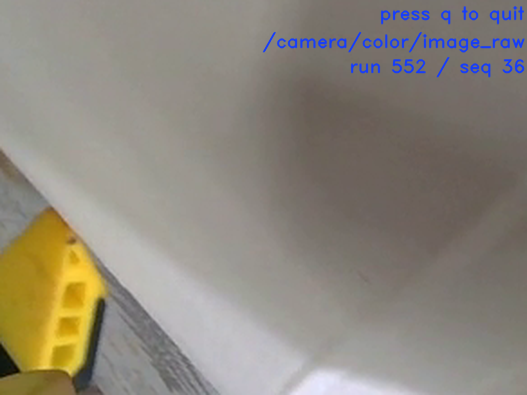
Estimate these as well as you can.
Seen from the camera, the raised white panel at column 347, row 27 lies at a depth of 8 centimetres.
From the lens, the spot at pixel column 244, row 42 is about 10 centimetres away.
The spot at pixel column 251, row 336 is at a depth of 17 centimetres.
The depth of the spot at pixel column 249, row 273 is 15 centimetres.
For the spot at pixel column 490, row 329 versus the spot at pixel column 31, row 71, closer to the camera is the spot at pixel column 490, row 329.
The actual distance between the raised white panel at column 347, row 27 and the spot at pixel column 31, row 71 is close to 11 centimetres.
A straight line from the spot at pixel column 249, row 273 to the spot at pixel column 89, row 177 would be 6 centimetres long.
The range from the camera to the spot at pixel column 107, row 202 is 19 centimetres.
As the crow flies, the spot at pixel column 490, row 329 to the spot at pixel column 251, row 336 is 8 centimetres.
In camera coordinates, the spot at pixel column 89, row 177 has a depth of 19 centimetres.
